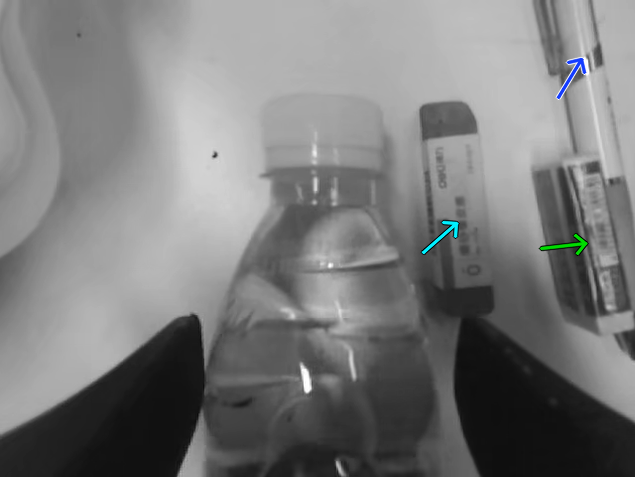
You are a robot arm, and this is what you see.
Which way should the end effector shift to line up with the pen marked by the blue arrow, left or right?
Right.
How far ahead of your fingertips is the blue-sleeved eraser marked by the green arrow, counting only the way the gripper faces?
1.2 inches.
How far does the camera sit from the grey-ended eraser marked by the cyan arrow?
5.8 inches.
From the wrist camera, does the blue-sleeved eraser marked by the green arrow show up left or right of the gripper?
Right.
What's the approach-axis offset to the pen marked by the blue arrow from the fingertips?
2.4 inches.
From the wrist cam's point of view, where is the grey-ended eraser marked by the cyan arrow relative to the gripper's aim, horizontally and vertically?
Right: 1.5 inches, up: 0.9 inches.
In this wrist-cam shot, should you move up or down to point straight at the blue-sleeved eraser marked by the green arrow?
Up.
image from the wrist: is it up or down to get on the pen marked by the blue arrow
Up.
